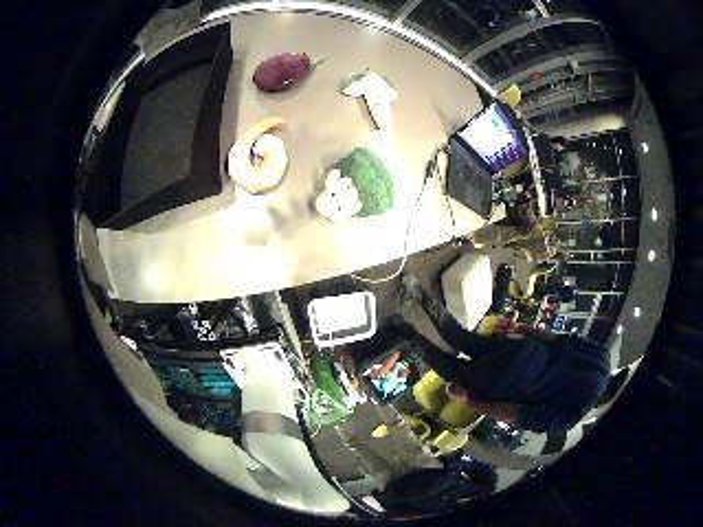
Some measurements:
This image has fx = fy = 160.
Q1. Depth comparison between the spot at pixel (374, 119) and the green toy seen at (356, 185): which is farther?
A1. Between the spot at pixel (374, 119) and the green toy seen at (356, 185), the one lying at greater depth is the spot at pixel (374, 119).

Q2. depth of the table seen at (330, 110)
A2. The table seen at (330, 110) has a depth from the camera of 367 mm.

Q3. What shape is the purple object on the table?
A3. Oval, like an eggplant

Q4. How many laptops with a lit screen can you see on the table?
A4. There is one laptop with a lit screen.

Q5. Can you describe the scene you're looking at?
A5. Through a round fisheye view, I see a pale tabletop with several plush-like objects, a big dark open box and a laptop. Beyond the table is a cluttered floor with a person in dark clothing, some yellow items and a white bin-like object. Large windows and ceiling lights run along the far side of the room.

